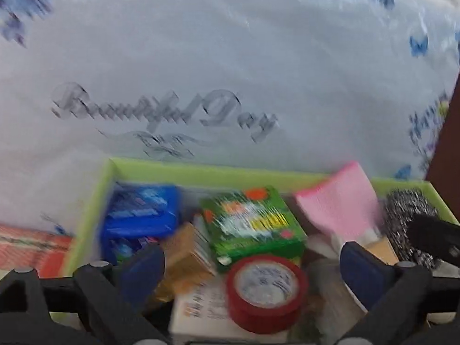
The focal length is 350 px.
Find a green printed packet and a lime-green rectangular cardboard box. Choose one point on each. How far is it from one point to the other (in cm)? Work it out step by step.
Green printed packet: at (251, 227), depth ≈ 22.8 cm
Lime-green rectangular cardboard box: at (93, 214), depth ≈ 20.4 cm
Gap across the image ≈ 10.1 cm
Depth gap = 22.8 − 20.4 = 2.4 cm
Total distance = √(gap across the image² + depth gap²) = √(10.1² + 2.4²) = 10.4 cm
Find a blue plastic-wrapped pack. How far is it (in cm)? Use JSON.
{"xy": [142, 214], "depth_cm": 22.6}
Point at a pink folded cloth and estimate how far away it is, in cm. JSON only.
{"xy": [338, 208], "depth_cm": 25.4}
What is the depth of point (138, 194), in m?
0.247
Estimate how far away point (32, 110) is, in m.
0.234
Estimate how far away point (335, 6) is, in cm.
22.2
